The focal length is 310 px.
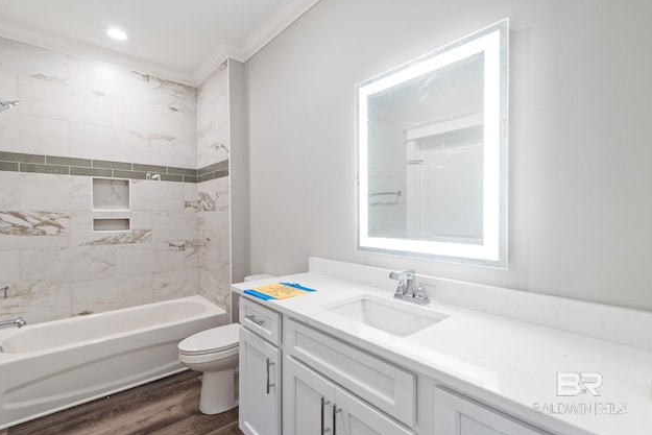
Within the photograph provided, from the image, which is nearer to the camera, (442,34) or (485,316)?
(485,316)

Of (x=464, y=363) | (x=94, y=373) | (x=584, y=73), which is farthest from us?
(x=94, y=373)

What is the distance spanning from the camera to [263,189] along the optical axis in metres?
2.53

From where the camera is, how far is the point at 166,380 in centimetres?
242

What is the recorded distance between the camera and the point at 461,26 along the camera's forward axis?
1277 mm

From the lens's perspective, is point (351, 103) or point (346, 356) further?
point (351, 103)

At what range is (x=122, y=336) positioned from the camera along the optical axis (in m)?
2.27

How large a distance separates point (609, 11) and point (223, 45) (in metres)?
2.55

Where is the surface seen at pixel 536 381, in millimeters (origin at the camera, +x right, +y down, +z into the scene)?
(476, 369, 695)

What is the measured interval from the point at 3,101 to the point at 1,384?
1.98 m

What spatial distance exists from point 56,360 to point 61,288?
766 millimetres

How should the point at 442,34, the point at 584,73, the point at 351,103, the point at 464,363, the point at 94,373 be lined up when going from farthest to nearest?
the point at 94,373
the point at 351,103
the point at 442,34
the point at 584,73
the point at 464,363

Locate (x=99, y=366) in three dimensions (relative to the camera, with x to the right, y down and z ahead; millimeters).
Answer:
(-1598, 1052, 2188)

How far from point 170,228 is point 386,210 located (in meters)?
2.43

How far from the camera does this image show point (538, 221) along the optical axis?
1082 mm

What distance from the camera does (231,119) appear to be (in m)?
2.66

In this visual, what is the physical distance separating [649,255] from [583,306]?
0.22m

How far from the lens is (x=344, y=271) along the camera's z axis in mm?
1745

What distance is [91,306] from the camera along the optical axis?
2.70m

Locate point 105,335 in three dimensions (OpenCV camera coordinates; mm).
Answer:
(-1909, 1022, 2690)

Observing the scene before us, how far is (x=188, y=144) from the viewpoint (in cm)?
323

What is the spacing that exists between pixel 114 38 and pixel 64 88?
591mm
